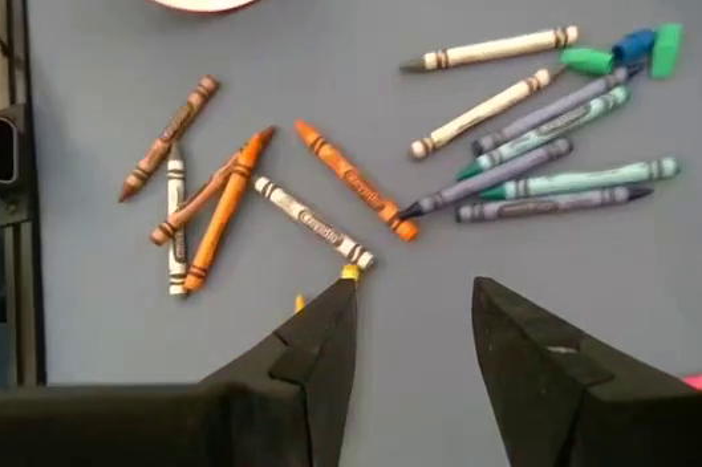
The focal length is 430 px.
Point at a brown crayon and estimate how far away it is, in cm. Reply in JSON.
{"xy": [202, 93], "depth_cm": 25.4}
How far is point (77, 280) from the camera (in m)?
0.257
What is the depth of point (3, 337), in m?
0.259
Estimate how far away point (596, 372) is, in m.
0.060
